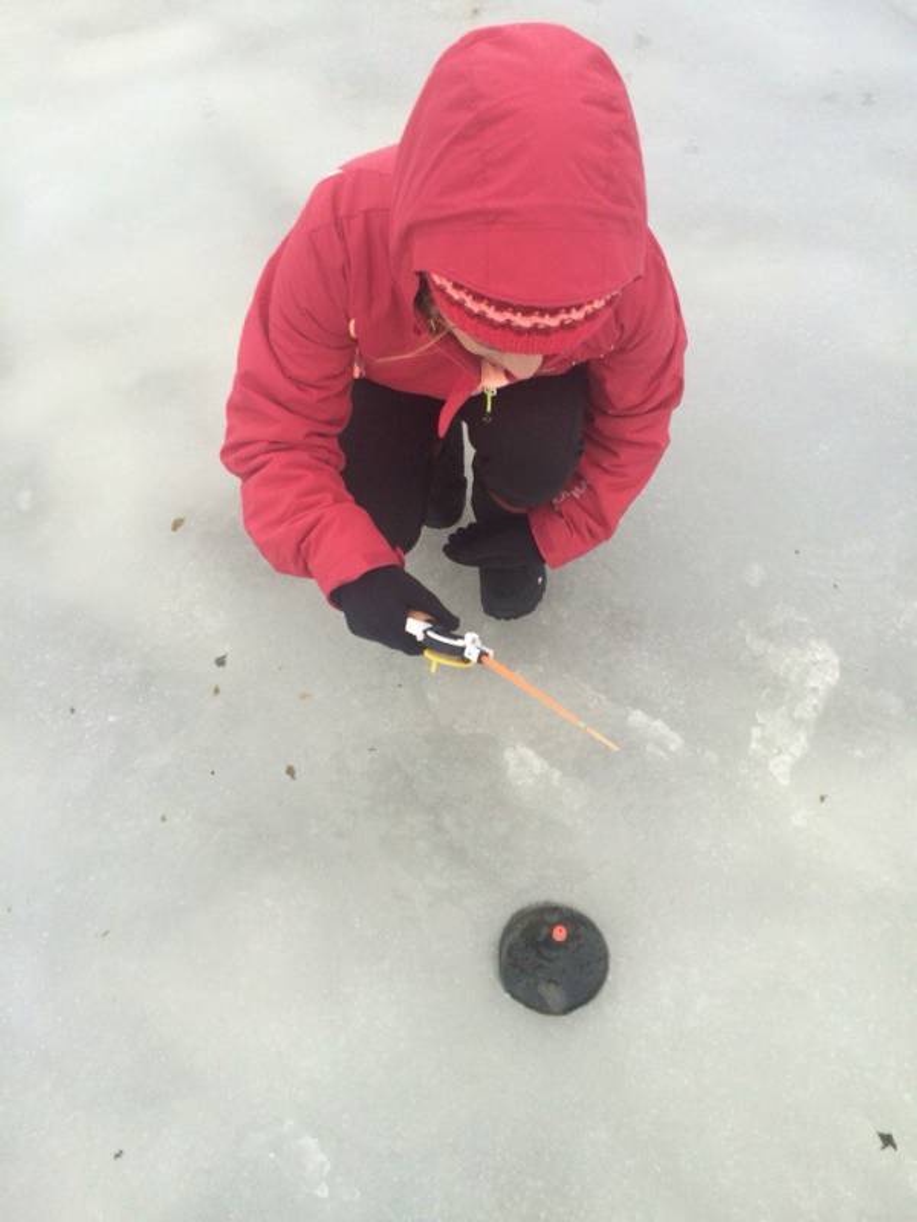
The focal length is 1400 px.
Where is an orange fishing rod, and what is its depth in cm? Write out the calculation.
Location: (485, 657)
Edges: (407, 620), (619, 747)
Apparent size = √((619 - 407)² + (747 - 620)²) = 247 px
Physical size ≈ 29.0 cm
Depth = focal length × physical size / apparent size = 1400 × 29.0 / 247 = 164.4 cm
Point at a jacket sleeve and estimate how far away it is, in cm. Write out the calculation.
Location: (300, 411)
Edges: (315, 188), (330, 604)
Apparent size = √((330 - 315)² + (604 - 188)²) = 416 px
Physical size ≈ 48.9 cm
Depth = focal length × physical size / apparent size = 1400 × 48.9 / 416 = 164.6 cm
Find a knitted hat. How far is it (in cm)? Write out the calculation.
Location: (517, 318)
Edges: (436, 306), (596, 329)
Apparent size = √((596 - 436)² + (329 - 306)²) = 162 px
Physical size ≈ 15.8 cm
Depth = focal length × physical size / apparent size = 1400 × 15.8 / 162 = 136.5 cm
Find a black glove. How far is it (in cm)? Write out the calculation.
Location: (388, 607)
Edges: (332, 593), (457, 623)
Apparent size = √((457 - 332)² + (623 - 593)²) = 129 px
Physical size ≈ 15.2 cm
Depth = focal length × physical size / apparent size = 1400 × 15.2 / 129 = 165.0 cm
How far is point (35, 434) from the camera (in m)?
2.18
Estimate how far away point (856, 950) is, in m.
1.73
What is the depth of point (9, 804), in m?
1.84
